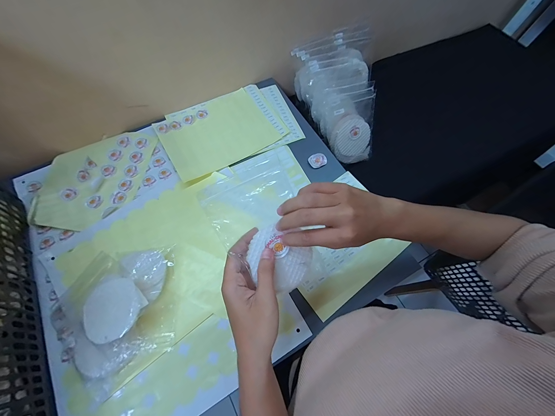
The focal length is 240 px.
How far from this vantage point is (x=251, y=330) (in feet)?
0.72

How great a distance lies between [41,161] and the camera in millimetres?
442

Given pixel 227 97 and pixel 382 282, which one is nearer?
pixel 382 282

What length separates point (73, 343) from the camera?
31.9 centimetres

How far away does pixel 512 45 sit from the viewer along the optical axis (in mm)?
767

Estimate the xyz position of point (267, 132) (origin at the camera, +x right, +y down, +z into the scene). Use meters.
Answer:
(-0.020, -0.152, 0.477)

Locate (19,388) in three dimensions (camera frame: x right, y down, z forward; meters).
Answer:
(-0.284, 0.199, 0.259)

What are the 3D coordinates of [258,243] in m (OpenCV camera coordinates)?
(-0.021, 0.038, 0.252)

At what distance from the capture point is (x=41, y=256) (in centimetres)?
37.5

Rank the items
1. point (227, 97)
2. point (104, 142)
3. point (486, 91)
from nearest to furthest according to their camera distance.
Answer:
point (104, 142), point (227, 97), point (486, 91)

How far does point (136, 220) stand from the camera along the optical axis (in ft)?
1.31

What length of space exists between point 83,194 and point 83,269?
0.463 feet

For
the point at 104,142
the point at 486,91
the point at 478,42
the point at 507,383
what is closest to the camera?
the point at 507,383

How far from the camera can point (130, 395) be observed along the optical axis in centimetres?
30.7

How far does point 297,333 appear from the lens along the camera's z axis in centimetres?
33.5

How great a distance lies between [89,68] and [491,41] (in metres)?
1.17

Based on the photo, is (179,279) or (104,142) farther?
(104,142)

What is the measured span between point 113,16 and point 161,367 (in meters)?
0.54

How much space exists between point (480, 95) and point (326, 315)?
48.42 inches

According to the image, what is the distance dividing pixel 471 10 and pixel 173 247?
126.3cm

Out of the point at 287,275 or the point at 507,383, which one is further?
the point at 287,275

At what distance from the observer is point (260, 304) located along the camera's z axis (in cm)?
22.4

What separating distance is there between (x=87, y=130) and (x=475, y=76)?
1347 mm
